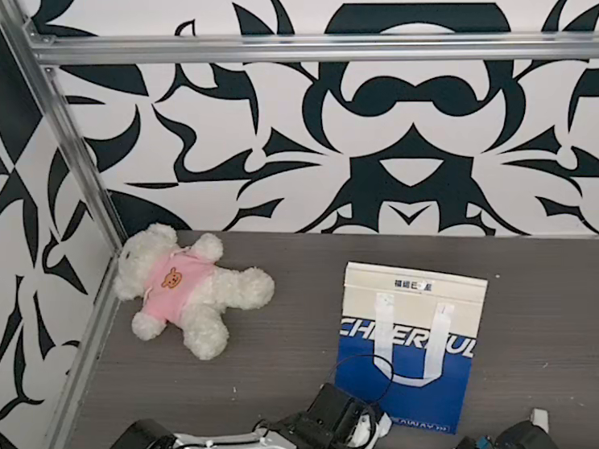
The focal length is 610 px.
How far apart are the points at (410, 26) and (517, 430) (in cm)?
62.6
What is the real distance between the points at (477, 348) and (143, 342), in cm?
56.8
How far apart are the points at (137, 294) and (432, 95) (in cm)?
62.8
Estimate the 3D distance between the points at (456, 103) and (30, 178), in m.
0.71
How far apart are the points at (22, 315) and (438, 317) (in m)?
0.65
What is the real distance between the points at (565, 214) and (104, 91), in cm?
87.4
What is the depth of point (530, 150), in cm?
111.2
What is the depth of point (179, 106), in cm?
103.6
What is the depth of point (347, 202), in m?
1.21
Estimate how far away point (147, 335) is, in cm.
103.6
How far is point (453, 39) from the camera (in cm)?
95.2
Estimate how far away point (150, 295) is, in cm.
106.8
